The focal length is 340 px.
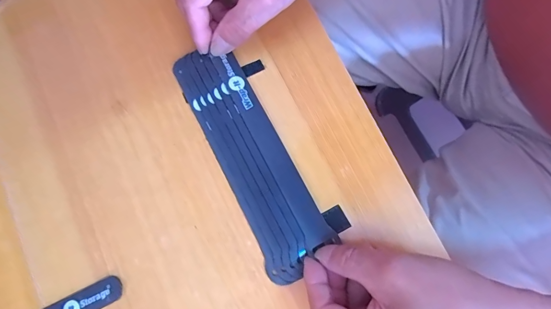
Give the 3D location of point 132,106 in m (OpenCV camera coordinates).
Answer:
(-0.120, -0.041, 0.290)

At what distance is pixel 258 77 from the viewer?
0.290 m

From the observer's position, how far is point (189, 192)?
274mm

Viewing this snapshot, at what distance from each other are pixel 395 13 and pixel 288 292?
0.926ft

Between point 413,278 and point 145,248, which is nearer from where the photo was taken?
point 413,278

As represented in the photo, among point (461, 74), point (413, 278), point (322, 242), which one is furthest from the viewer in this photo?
point (461, 74)

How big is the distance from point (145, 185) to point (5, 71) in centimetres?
17.1

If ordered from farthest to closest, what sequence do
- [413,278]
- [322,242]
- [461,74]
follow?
[461,74], [322,242], [413,278]

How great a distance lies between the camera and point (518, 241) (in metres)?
0.287

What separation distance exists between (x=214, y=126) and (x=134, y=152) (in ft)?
0.232

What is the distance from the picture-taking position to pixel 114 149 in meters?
0.286

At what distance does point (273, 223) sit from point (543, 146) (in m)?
0.271

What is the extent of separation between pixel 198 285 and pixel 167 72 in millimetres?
177

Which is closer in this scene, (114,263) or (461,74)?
(114,263)

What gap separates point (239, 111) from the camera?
27.8 centimetres

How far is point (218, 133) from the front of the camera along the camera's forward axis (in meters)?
0.280

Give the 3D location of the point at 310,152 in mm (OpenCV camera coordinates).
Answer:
(28, -1, 278)

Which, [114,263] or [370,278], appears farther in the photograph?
[114,263]

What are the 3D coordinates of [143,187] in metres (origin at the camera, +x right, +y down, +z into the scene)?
(-0.107, 0.027, 0.278)

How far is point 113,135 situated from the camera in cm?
28.9

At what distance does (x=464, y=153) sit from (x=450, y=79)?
3.73 inches

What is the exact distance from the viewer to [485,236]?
288mm

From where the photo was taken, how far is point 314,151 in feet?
0.911
